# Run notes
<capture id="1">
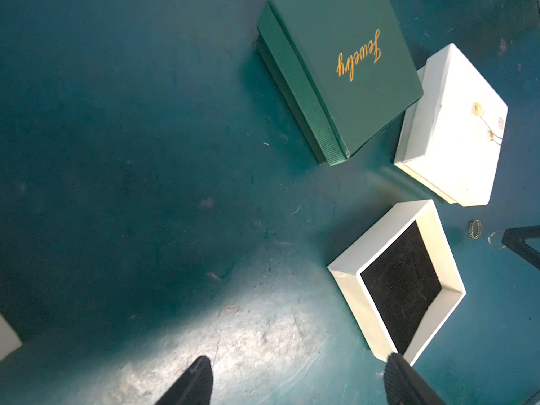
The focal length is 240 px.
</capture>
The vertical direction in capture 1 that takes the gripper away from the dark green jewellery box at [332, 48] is down.
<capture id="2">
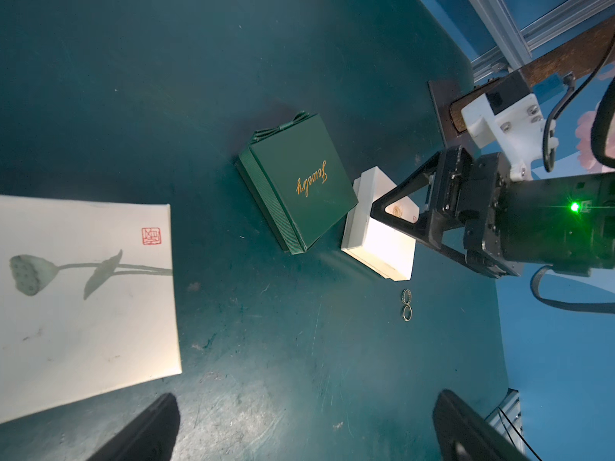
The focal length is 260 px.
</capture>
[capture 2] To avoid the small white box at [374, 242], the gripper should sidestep left.
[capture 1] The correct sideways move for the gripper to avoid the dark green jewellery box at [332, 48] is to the left.
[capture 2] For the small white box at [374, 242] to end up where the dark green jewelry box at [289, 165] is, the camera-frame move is 0.08 meters to the left, 0.05 meters up and 0.05 meters back.
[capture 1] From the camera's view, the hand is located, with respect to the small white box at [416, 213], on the left.
